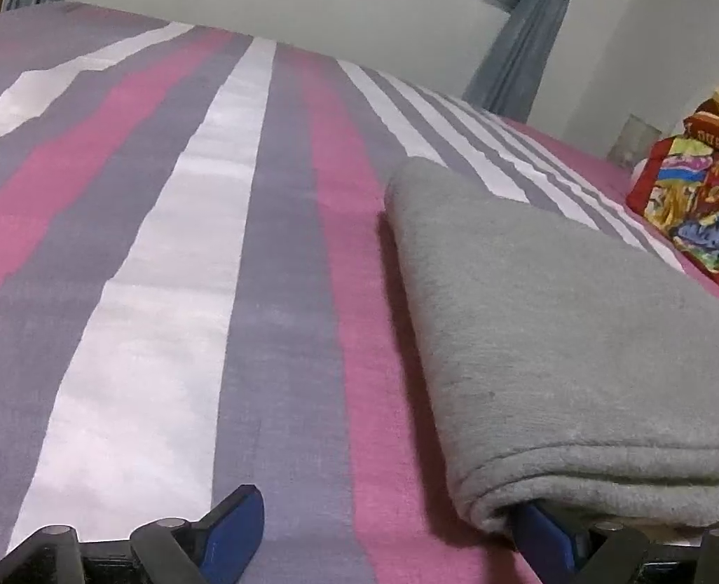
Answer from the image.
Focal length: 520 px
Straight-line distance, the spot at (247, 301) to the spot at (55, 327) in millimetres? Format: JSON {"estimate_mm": 86}
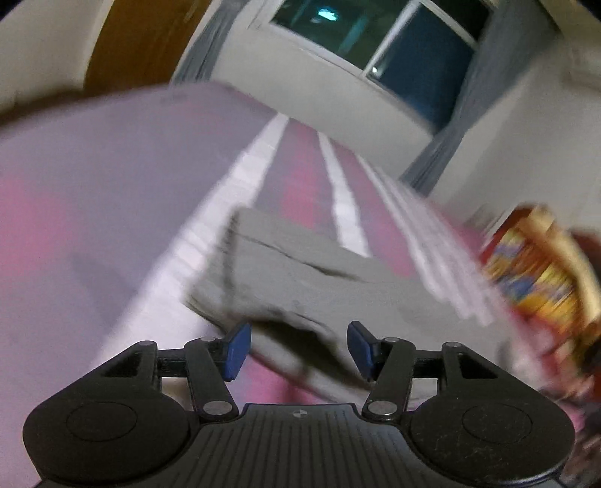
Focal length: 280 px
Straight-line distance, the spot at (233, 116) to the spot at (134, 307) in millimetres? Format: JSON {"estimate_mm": 671}
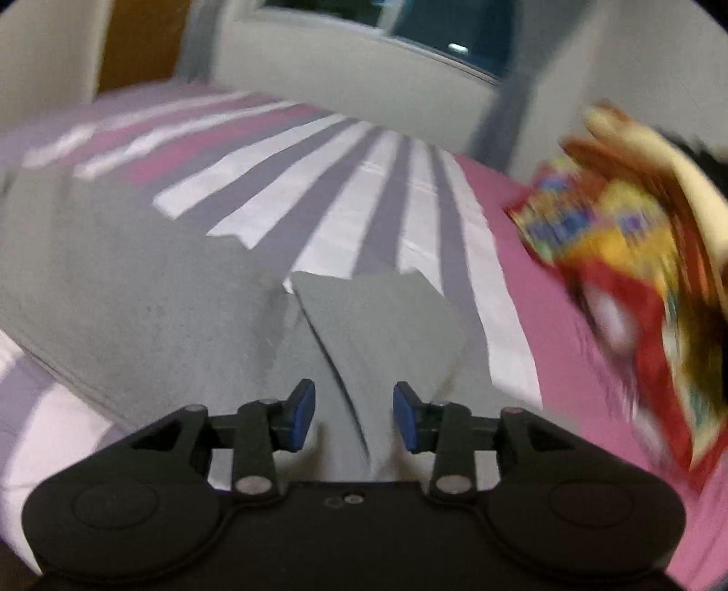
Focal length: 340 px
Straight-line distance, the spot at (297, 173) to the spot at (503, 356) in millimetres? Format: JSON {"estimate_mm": 423}
